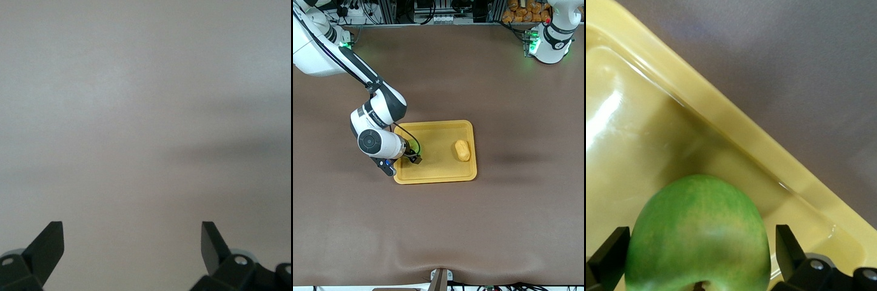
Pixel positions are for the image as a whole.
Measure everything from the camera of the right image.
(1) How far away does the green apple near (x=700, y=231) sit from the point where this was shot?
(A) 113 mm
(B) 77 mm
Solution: A
